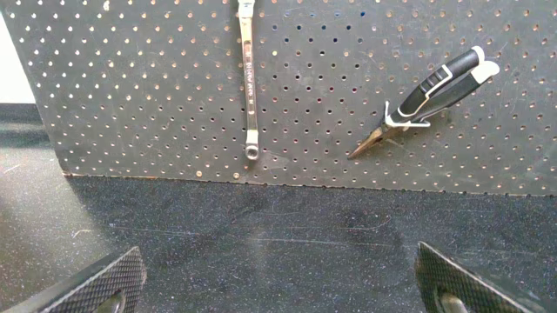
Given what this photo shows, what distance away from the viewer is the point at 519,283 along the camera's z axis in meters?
0.252

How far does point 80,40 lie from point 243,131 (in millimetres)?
216

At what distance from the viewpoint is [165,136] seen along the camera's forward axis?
372 millimetres

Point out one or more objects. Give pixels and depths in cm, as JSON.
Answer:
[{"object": "wrench", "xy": [248, 78], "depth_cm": 31.7}]

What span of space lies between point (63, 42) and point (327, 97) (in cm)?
31.7

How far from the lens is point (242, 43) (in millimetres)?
298

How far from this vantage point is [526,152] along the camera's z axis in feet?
1.090

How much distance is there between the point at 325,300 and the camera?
0.794ft

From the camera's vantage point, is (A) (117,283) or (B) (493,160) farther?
(B) (493,160)

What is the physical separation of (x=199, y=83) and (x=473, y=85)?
28.6 centimetres

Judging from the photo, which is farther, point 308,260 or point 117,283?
point 308,260

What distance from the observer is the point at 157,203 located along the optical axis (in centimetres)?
35.9

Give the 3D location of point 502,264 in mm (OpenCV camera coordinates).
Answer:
(222, 104, 269)

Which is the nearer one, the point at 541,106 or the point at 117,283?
the point at 117,283

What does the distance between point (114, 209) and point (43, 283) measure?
104 mm

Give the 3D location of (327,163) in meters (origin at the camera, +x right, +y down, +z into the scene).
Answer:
(0.071, 0.007, 0.365)

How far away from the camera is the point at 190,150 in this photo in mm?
377

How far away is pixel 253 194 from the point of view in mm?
371
